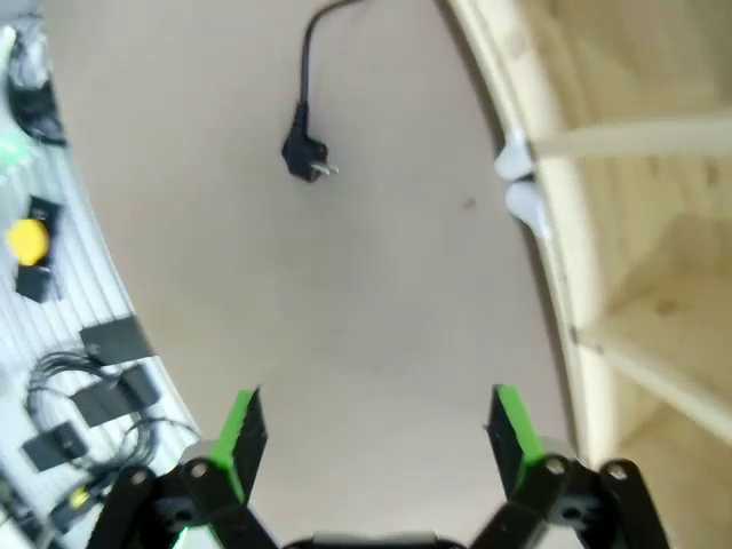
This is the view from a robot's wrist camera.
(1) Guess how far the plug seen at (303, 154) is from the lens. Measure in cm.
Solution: 34.7
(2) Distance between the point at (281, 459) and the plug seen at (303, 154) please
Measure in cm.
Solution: 32.5
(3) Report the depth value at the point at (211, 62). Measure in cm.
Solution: 34.1
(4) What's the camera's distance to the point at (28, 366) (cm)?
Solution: 49.5
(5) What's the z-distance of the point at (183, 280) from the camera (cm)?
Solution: 37.7
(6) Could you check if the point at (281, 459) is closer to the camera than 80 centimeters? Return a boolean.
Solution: true
